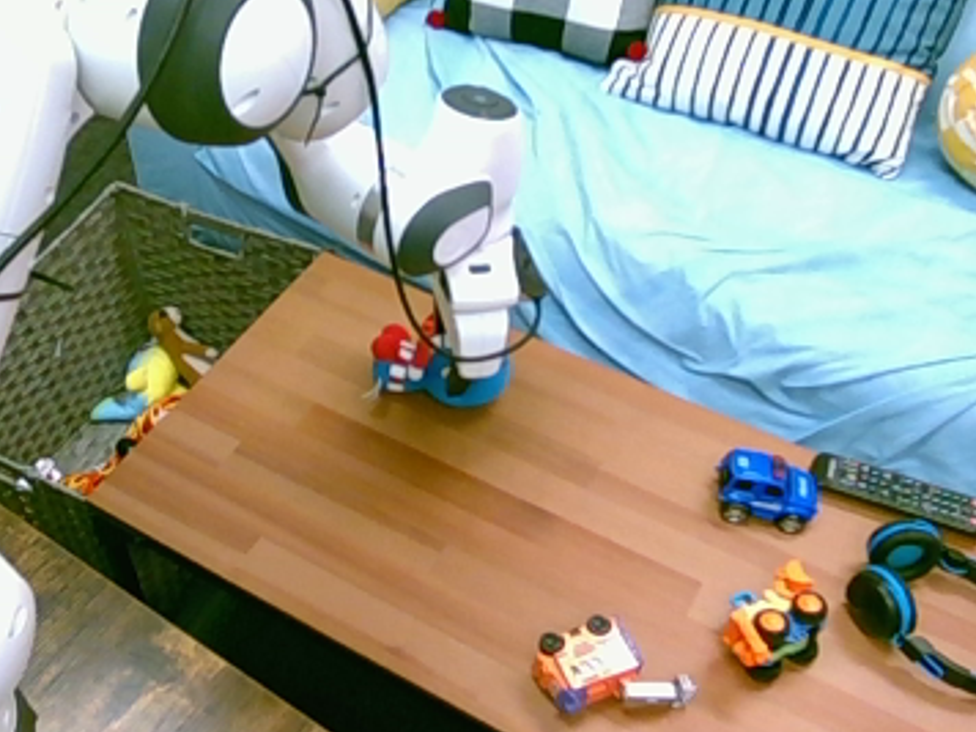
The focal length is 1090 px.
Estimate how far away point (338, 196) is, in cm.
92.0
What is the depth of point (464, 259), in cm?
93.3
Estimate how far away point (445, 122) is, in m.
0.909
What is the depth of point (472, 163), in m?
0.907
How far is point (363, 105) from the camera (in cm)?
68.5
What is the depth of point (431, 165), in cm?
90.0
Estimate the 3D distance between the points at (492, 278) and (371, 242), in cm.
13.6
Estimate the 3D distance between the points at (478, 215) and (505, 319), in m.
0.139
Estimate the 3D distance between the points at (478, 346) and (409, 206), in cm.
18.7
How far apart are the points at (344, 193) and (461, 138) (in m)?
0.109
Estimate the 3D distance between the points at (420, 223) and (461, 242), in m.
0.048
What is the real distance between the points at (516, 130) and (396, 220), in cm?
13.6
